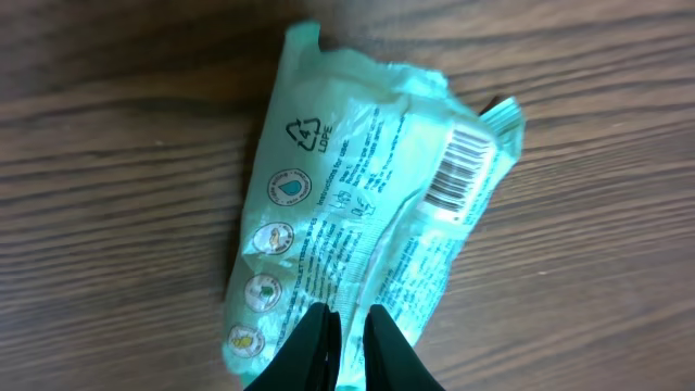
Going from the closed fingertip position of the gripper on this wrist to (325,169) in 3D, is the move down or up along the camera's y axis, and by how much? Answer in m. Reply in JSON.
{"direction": "up", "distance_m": 0.041}

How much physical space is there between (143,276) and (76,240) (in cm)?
2.6

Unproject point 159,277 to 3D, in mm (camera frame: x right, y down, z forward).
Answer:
(-74, 31, 136)

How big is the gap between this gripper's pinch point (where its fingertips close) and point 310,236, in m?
0.028

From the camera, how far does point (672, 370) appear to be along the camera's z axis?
0.754ft

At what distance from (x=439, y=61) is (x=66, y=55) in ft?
0.352

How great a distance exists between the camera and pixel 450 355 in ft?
0.614

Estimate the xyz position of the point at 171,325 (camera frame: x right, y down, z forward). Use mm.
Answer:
(-76, 55, 149)

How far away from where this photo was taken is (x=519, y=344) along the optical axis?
191 mm

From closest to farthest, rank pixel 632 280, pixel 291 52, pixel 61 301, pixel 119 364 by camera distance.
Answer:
pixel 291 52
pixel 61 301
pixel 119 364
pixel 632 280

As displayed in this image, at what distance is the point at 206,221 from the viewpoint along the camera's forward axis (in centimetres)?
12.7

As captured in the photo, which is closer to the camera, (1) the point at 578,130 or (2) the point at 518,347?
(1) the point at 578,130

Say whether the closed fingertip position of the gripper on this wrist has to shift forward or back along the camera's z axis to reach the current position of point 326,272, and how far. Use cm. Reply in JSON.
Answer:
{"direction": "forward", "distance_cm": 1.9}

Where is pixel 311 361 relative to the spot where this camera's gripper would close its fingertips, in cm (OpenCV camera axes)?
(-0.6, -0.4, -3.1)

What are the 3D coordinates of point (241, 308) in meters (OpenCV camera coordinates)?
(-0.035, 0.037, 0.114)

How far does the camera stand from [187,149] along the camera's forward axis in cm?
11.3

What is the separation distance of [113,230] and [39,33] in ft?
0.208

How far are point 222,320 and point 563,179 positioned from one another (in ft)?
0.504

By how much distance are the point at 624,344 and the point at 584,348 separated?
28 mm

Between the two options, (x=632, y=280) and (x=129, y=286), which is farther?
(x=632, y=280)

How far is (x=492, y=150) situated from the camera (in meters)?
0.106

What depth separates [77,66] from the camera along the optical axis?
9.8cm

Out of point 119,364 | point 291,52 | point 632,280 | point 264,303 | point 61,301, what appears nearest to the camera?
point 291,52

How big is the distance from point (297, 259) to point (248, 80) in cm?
5.7

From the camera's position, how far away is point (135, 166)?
114 mm

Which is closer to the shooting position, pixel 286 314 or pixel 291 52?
pixel 291 52

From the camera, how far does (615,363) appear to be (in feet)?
0.706
